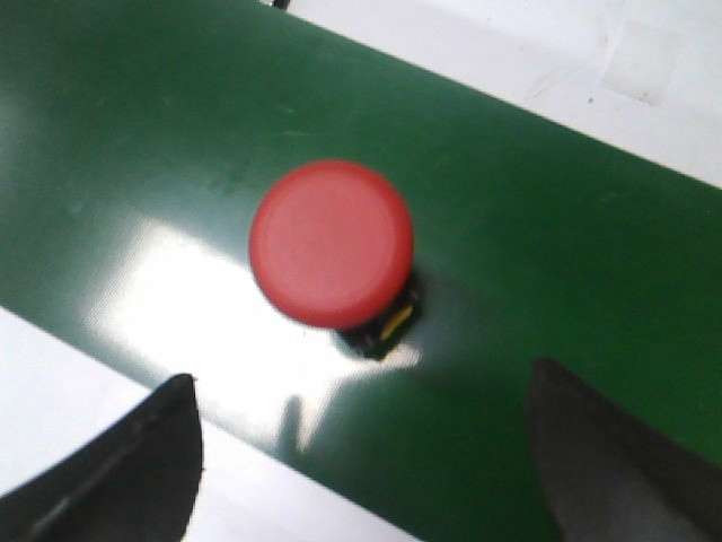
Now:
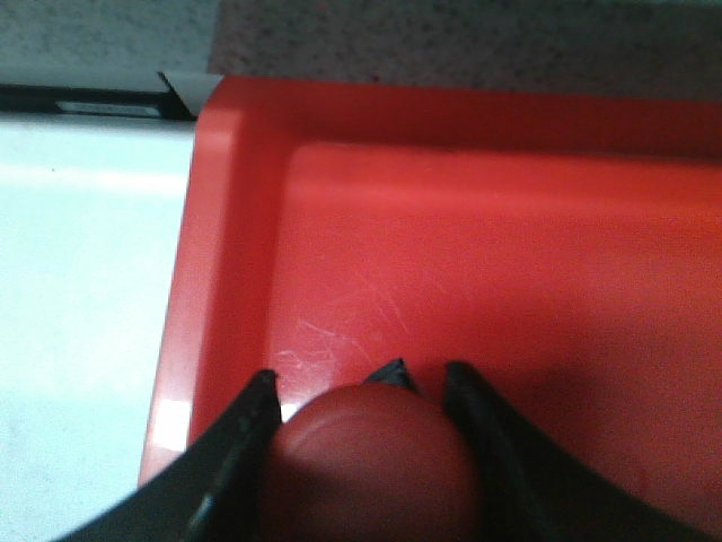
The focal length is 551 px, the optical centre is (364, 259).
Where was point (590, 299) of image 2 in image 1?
out of view
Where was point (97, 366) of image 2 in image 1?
out of view
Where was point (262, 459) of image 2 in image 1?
on the gripper
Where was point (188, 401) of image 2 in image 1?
out of view
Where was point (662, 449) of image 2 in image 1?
out of view
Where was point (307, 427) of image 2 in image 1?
moved
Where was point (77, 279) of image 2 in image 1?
out of view
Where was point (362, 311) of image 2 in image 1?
out of view
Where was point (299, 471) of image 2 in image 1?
moved
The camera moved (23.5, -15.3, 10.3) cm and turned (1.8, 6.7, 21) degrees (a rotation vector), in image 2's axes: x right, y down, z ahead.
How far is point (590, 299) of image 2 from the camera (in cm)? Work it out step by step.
Same point in image 1: out of view, so can't triangulate
Depth by eye ≈ 18.2 cm
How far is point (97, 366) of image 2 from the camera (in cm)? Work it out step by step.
Same point in image 1: out of view, so can't triangulate
Depth by eye ≈ 18.6 cm
